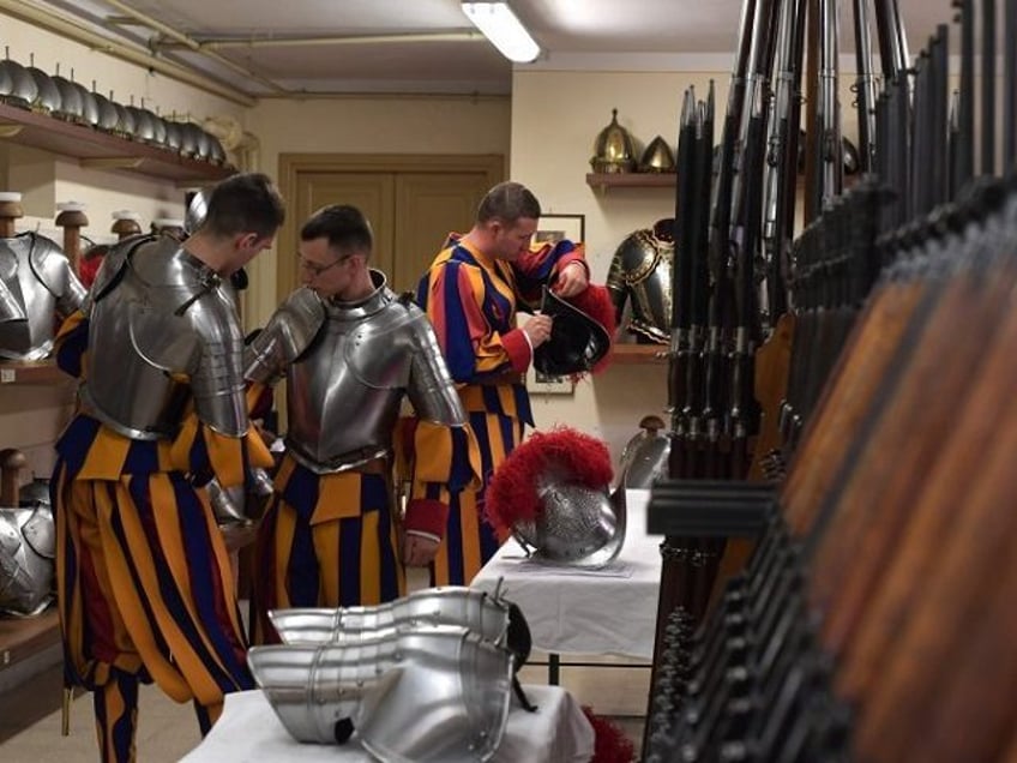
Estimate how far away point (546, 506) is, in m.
3.359
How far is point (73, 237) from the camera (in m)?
5.529
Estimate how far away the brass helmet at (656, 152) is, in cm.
745.7
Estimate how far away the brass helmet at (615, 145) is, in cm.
744.9
